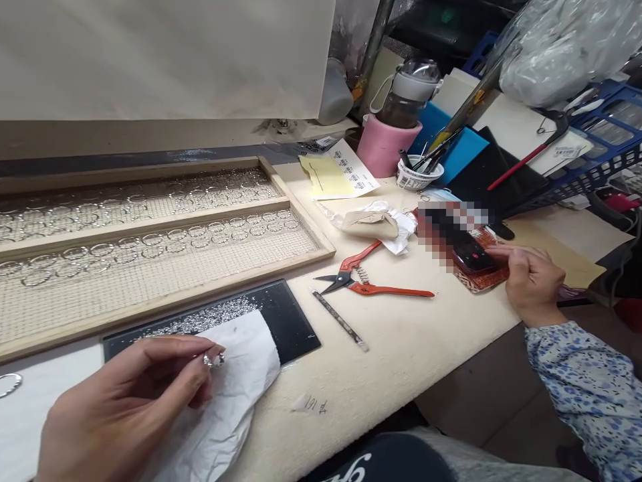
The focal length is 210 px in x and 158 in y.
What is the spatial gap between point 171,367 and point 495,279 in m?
0.41

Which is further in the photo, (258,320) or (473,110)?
(473,110)

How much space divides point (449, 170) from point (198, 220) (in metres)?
0.46

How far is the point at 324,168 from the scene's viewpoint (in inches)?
17.18

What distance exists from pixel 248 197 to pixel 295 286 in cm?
20.5

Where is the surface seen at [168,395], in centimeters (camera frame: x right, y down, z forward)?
(-10.5, 14.2, 16.0)

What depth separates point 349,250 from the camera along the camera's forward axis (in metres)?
0.31

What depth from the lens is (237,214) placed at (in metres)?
0.31

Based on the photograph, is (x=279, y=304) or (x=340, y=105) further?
(x=340, y=105)

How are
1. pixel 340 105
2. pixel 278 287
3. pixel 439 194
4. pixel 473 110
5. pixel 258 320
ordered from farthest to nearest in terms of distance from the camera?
pixel 340 105
pixel 439 194
pixel 473 110
pixel 278 287
pixel 258 320

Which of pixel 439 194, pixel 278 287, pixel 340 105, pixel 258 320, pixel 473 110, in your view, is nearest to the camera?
pixel 258 320

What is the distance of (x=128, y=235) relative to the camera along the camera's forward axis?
28.6 cm

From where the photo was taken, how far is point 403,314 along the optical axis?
266 millimetres

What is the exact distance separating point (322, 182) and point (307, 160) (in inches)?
3.31

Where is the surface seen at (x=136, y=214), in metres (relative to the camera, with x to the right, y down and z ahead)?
(-0.246, -0.048, 0.310)

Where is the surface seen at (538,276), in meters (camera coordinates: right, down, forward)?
(0.278, 0.059, 0.244)

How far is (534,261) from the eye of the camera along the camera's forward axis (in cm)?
25.0

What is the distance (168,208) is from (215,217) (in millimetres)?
74

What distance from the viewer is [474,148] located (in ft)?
1.14

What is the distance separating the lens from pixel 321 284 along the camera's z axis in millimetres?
276

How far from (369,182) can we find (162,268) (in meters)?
0.36

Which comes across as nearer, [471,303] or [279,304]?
[279,304]

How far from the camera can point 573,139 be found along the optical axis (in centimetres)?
24.0
